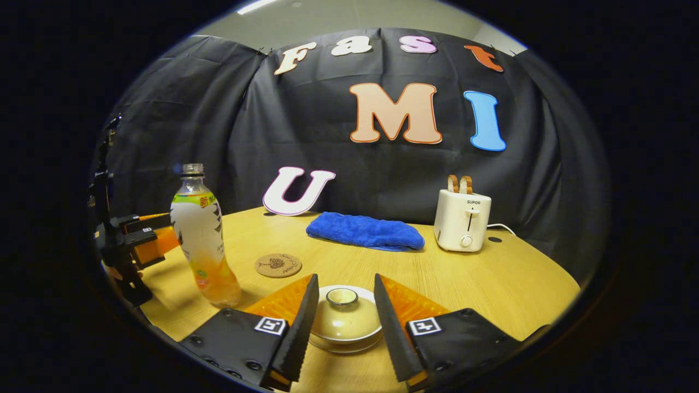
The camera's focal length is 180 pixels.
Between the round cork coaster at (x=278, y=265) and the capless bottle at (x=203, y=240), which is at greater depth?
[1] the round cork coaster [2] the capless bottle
1

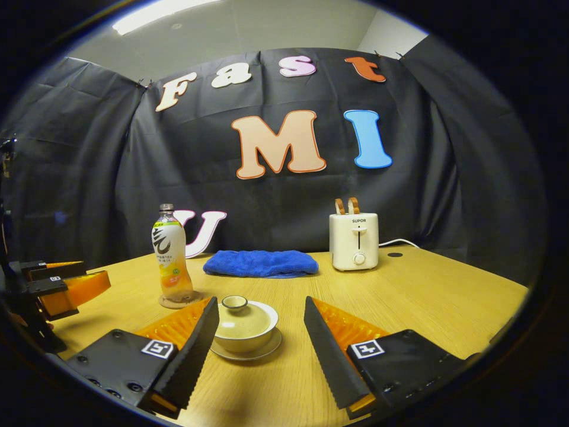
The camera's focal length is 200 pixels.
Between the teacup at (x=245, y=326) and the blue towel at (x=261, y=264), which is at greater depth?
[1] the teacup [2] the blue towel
2

